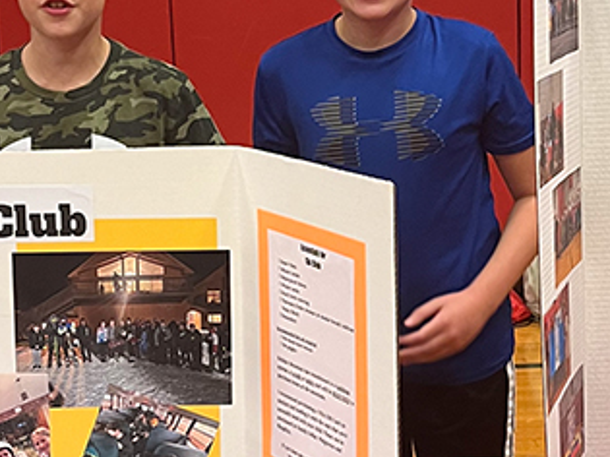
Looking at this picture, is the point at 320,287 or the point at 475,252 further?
the point at 475,252

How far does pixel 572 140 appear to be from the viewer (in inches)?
59.0

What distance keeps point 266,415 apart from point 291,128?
2.53 feet

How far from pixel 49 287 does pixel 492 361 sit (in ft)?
3.06

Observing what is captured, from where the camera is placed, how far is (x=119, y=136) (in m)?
2.31

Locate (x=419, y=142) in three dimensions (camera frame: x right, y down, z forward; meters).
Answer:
(0.18, -0.14, 2.19)

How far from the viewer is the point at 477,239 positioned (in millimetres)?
2259

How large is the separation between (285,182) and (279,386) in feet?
0.80

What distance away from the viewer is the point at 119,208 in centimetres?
163

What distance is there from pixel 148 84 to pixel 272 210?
0.87m

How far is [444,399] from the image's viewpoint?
231 centimetres

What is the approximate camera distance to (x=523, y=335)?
15.6 feet

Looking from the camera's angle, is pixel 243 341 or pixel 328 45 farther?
pixel 328 45

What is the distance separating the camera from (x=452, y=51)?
221cm

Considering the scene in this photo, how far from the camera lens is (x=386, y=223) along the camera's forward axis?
1.37 meters

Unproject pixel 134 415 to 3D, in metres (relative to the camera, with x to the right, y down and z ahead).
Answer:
(-0.21, 0.23, 1.66)

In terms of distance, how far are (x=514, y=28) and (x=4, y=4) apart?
1.90 metres

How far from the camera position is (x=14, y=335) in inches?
65.2

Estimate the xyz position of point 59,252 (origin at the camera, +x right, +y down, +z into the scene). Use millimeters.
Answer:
(-292, 29, 1642)

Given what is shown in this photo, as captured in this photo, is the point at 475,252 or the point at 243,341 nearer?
the point at 243,341

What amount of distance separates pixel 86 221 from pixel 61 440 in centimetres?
27
